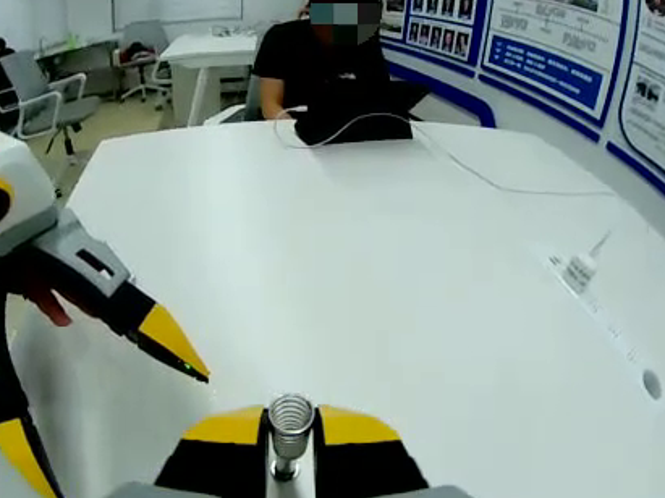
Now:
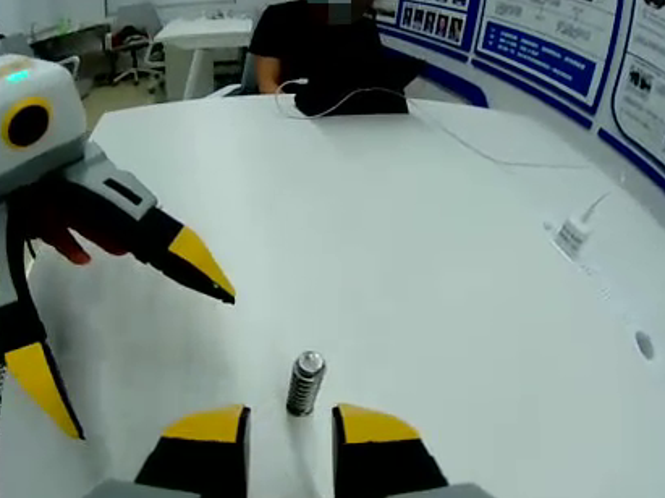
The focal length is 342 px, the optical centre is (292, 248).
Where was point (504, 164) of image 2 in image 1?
[510, 191]
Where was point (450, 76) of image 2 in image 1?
[458, 92]
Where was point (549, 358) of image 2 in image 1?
[548, 410]
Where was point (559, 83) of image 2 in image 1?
[566, 96]
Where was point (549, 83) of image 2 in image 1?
[556, 96]
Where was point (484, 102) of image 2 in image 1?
[492, 119]
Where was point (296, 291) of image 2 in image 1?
[285, 347]
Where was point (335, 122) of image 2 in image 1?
[337, 150]
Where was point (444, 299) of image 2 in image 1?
[440, 353]
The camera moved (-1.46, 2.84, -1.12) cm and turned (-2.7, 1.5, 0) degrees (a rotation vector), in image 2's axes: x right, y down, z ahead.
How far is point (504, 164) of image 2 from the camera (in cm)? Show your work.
Match in image 1: (510, 191)
Lens distortion: too large to triangulate
Depth by eye ≈ 49.6 cm
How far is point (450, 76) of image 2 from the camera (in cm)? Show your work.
Match in image 1: (458, 92)
Lens distortion: too large to triangulate
Depth by eye ≈ 246.3 cm
